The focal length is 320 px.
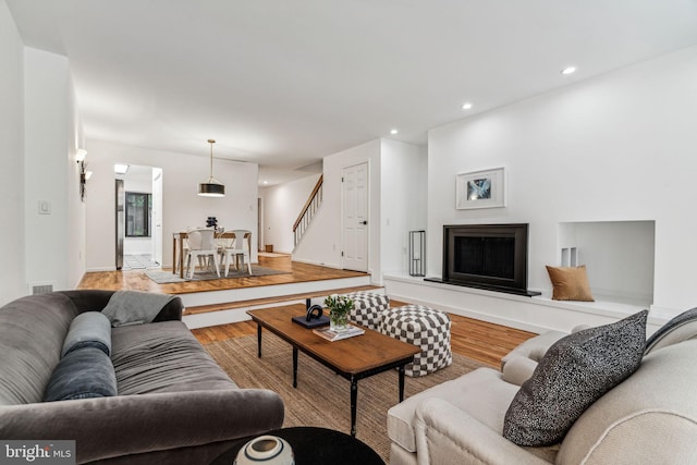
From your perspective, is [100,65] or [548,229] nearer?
[100,65]

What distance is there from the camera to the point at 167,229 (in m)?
6.86

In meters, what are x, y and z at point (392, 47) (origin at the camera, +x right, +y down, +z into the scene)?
(0.40, -1.67, 2.89)

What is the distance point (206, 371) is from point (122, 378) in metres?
0.41

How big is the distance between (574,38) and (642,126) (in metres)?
1.23

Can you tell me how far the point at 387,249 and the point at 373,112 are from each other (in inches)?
92.9

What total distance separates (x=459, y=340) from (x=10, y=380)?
3.45 meters

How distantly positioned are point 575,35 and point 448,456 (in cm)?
332

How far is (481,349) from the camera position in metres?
3.26

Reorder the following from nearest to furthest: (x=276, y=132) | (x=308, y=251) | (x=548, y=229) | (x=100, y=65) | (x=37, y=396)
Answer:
(x=37, y=396)
(x=100, y=65)
(x=548, y=229)
(x=276, y=132)
(x=308, y=251)

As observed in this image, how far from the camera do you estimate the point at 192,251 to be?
5.21 m

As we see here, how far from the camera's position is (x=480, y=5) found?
2.36m

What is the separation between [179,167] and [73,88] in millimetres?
3281

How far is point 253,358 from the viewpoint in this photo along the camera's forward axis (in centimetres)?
296

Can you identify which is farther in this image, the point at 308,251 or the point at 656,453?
the point at 308,251

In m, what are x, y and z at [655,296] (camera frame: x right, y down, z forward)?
(3.00, 0.63, 3.13)

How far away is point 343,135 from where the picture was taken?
554 centimetres

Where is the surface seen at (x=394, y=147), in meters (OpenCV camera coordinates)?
(0.85, -1.56, 5.87)

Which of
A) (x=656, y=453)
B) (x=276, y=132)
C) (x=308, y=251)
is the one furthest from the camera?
(x=308, y=251)

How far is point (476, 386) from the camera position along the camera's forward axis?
4.94ft

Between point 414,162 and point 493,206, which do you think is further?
point 414,162

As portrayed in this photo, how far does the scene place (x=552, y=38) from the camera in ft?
9.00

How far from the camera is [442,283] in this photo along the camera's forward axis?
4.70 m
